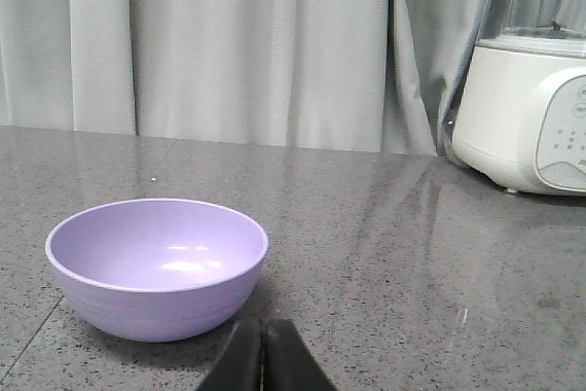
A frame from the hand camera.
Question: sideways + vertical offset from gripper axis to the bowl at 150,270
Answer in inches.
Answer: Left: 3.1 in, then down: 3.3 in

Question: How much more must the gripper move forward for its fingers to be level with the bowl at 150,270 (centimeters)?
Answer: Approx. 22.4 cm

